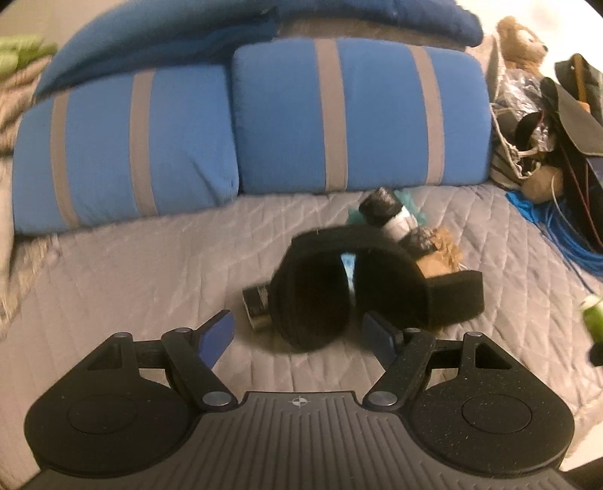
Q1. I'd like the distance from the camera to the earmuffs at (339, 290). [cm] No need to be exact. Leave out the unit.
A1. 28

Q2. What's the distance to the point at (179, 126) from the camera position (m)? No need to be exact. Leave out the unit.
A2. 0.45

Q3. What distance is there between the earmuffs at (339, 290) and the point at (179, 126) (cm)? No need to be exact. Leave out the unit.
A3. 41

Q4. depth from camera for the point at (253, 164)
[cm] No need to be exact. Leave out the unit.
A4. 51

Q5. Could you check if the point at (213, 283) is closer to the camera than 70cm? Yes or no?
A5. yes

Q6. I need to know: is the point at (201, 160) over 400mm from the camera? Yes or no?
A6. yes

